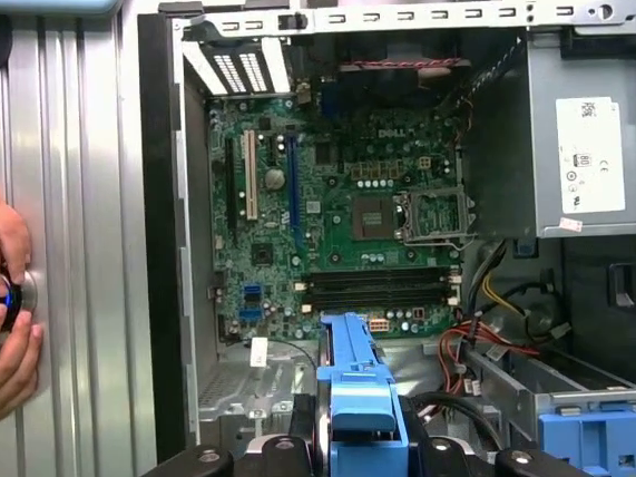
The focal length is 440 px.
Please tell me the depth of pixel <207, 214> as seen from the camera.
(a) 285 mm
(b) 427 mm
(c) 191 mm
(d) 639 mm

(b)

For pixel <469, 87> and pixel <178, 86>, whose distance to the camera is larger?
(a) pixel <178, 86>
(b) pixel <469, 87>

(b)

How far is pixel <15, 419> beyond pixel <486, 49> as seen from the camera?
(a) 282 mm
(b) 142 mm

(b)

